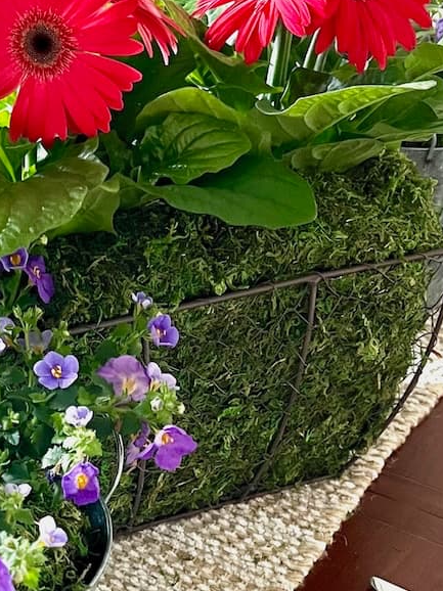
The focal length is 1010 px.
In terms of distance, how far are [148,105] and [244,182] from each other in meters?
0.07

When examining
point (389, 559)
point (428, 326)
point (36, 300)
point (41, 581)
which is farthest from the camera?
point (428, 326)

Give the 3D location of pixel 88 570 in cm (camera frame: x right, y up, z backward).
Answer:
(-6, -12, -43)

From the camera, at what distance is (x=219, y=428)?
62 cm

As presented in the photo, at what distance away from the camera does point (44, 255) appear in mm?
531

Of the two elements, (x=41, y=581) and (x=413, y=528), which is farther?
(x=413, y=528)

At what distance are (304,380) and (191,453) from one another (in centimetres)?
8

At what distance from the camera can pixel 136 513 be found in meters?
0.62

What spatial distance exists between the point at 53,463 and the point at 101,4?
0.69 feet

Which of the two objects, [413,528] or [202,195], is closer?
[202,195]

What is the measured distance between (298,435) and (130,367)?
202 mm

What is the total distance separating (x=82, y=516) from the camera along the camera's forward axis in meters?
0.45

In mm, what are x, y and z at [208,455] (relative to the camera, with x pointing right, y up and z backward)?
(-8, -99, -624)

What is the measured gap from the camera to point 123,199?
557 mm

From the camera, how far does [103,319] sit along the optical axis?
0.53m

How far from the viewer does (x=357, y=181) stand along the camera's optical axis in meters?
0.64

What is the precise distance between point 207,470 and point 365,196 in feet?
0.65

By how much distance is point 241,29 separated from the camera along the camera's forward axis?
536mm

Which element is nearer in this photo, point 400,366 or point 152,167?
point 152,167

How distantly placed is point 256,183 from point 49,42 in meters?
0.15

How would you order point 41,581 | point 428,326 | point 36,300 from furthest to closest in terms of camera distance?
1. point 428,326
2. point 36,300
3. point 41,581

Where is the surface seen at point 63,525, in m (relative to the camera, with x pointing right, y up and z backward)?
(-0.07, -0.10, -0.43)

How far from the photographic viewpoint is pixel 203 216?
58cm
